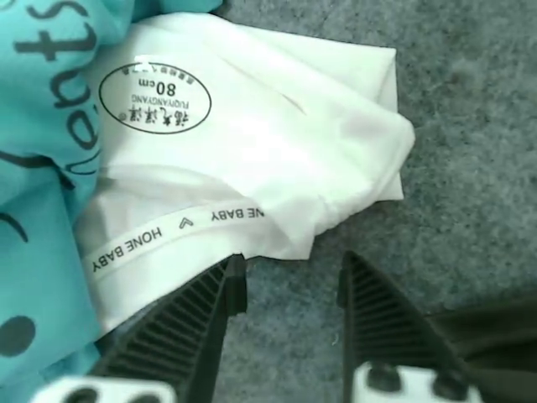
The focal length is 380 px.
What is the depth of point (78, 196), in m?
0.126
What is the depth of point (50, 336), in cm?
11.6
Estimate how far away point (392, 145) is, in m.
0.115
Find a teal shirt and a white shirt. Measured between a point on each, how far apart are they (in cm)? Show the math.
Teal shirt: at (33, 210), depth ≈ 11.5 cm
White shirt: at (252, 159), depth ≈ 12.1 cm
Offset across the image ≈ 6.7 cm
Depth offset = 12.1 - 11.5 = 0.6 cm
Total distance = √(offset across the image² + depth offset²) = √(6.7² + 0.6²) = 6.7 cm
